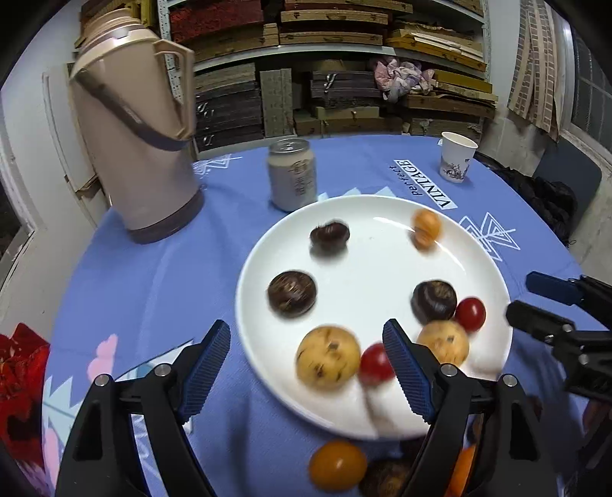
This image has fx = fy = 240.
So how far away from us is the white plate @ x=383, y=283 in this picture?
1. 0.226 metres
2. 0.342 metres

1. 0.226 metres

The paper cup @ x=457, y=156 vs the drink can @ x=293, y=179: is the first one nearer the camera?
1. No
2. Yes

1. No

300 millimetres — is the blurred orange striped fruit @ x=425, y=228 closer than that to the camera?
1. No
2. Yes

2. Yes

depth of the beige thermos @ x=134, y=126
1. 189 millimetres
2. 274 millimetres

1. 189 millimetres

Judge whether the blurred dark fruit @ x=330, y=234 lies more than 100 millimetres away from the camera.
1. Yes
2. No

1. Yes

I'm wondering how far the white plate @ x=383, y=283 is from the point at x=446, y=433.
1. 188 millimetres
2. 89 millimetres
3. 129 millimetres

1. 188 millimetres

